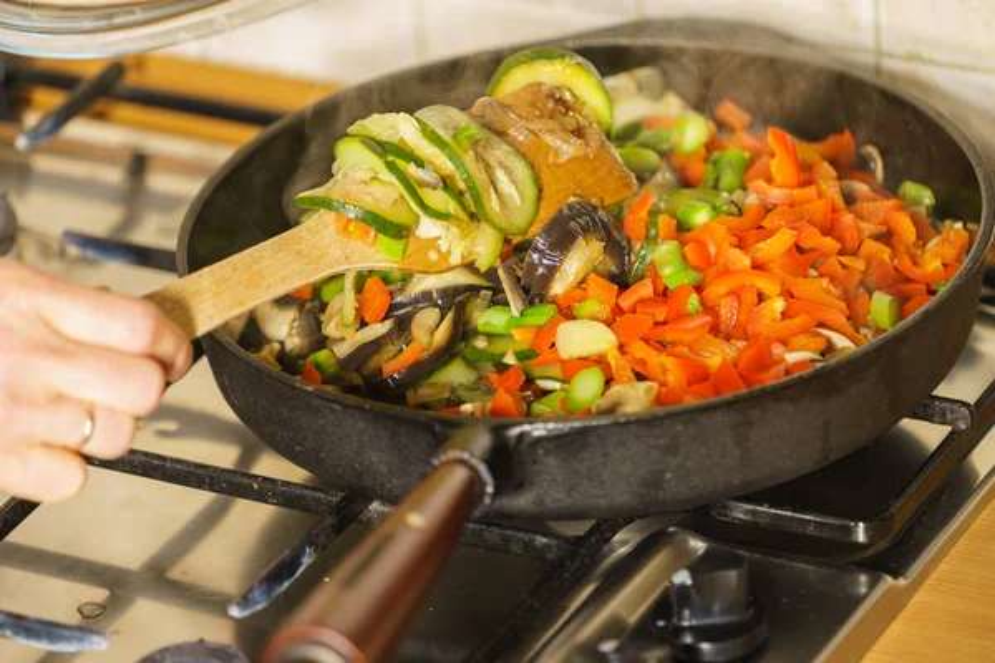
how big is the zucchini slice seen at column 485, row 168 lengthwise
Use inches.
2.1

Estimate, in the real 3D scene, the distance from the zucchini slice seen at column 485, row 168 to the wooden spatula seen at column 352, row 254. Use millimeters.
57

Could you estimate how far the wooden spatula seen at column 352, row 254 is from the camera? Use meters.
0.717

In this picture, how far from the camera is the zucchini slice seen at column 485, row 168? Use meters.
0.737

